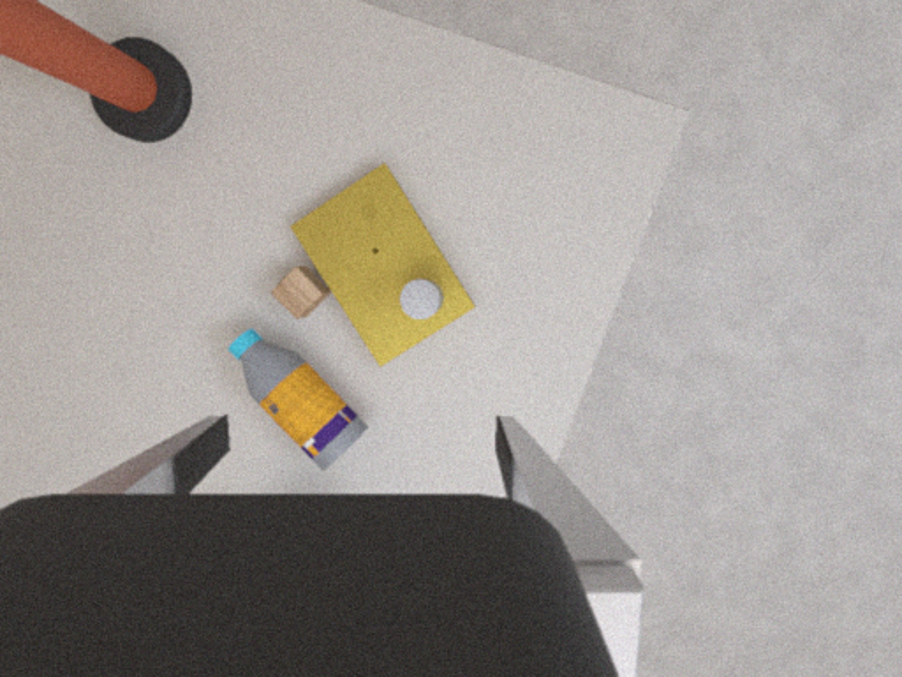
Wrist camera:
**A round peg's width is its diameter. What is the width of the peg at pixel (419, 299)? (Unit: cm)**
Around 3 cm.

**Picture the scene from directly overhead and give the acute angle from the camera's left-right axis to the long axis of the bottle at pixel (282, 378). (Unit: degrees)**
Around 47°.

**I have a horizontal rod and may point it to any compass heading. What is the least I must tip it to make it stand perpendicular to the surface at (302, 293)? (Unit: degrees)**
Around 89°.

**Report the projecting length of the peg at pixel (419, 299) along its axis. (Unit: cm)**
Around 5 cm.

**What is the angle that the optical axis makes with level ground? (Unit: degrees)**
Around 83°.

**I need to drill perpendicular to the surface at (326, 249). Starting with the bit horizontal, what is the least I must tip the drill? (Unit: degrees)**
Around 90°.

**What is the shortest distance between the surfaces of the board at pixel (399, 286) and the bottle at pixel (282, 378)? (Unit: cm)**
Around 5 cm.

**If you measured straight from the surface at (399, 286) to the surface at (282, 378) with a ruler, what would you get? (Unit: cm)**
Around 13 cm.

